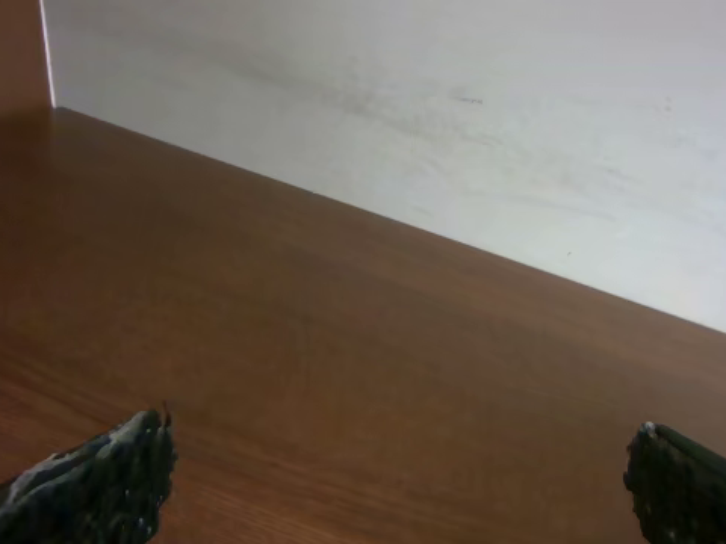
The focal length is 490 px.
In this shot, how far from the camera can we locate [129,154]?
618mm

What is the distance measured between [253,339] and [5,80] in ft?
1.58

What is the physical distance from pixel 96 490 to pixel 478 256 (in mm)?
565

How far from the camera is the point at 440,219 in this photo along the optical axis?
0.62 meters

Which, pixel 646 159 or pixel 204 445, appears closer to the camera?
pixel 204 445

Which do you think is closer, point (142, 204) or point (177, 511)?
point (177, 511)

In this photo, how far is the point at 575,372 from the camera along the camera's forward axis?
44.2cm

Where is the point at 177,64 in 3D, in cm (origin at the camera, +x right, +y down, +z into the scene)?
(-22.2, -25.1, 61.4)

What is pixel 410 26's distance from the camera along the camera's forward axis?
20.84 inches

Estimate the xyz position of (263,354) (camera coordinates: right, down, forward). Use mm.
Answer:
(-73, 61, 374)

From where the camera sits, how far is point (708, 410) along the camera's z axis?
43.7cm

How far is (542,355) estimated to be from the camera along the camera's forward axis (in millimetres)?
452

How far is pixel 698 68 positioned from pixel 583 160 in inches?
5.63

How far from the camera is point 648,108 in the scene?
50.3 centimetres

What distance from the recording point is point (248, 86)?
60.5cm

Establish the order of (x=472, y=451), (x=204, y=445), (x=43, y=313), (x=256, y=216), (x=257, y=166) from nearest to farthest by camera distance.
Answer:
(x=204, y=445) < (x=472, y=451) < (x=43, y=313) < (x=256, y=216) < (x=257, y=166)

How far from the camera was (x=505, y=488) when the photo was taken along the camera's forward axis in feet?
1.03

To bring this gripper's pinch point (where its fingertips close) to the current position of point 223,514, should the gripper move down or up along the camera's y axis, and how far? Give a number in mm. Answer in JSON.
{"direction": "down", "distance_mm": 93}

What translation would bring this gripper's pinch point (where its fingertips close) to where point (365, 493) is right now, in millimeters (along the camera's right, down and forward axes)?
(-7, 97, 195)

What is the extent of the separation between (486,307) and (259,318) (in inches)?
9.19

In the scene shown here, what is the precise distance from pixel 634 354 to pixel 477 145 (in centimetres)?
29.1

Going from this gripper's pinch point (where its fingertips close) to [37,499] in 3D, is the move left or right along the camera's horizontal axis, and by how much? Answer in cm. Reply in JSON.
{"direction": "left", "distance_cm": 5.0}

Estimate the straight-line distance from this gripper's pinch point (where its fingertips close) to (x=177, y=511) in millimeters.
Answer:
213

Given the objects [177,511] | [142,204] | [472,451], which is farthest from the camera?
[142,204]

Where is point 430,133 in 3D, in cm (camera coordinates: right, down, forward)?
(8.0, -16.3, 57.6)

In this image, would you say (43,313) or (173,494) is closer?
(173,494)

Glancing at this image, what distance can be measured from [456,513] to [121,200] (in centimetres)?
43.4
